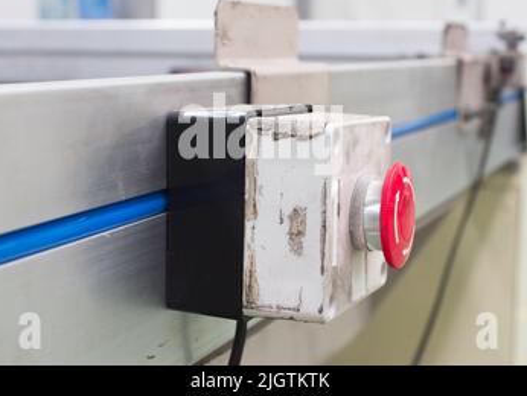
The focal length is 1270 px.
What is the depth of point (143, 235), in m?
0.48
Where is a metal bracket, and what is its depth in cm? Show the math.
Position in the image: (268, 54)
Opposite edges: (218, 3), (322, 104)
Size in pixels = √((322 − 218)² + (104 − 3)²) = 145 px
True size ≈ 6.6 cm
Distance = focal length × true size / size in pixels = 1270 × 6.6 / 145 = 57.8 cm
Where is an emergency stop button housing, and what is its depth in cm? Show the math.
Position in the image: (282, 212)
Opposite edges: (169, 227), (413, 194)
Size in pixels = √((413 − 169)² + (227 − 194)²) = 246 px
True size ≈ 9.2 cm
Distance = focal length × true size / size in pixels = 1270 × 9.2 / 246 = 47.5 cm
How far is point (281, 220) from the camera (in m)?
0.47
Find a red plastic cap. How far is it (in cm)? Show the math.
Position in the image: (398, 215)
Opposite edges: (396, 268), (398, 163)
Size in pixels = √((398 − 396)² + (268 − 163)²) = 105 px
True size ≈ 4.1 cm
Distance = focal length × true size / size in pixels = 1270 × 4.1 / 105 = 49.6 cm
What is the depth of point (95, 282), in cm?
45.8
